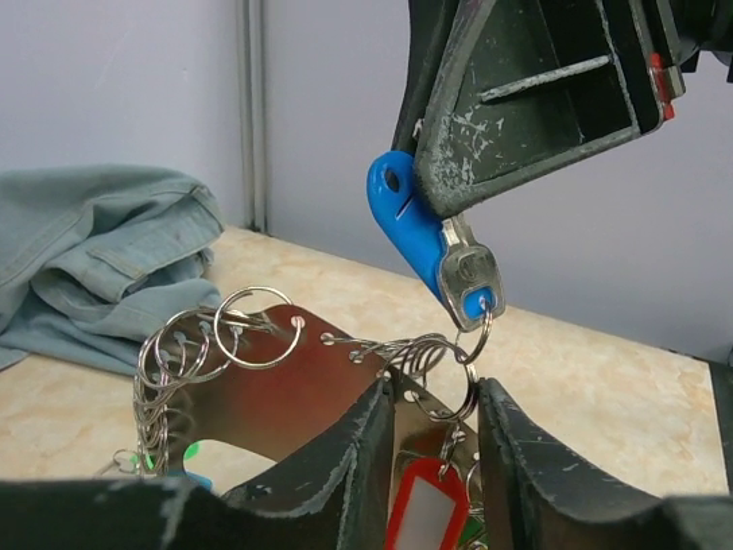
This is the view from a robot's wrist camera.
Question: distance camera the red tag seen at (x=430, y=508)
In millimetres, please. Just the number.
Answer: 154

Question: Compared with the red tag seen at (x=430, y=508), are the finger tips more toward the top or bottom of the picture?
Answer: top

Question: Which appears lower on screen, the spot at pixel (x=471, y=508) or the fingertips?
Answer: the spot at pixel (x=471, y=508)

